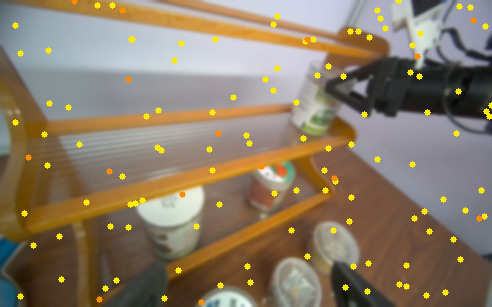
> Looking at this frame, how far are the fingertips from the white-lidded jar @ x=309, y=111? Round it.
29 cm
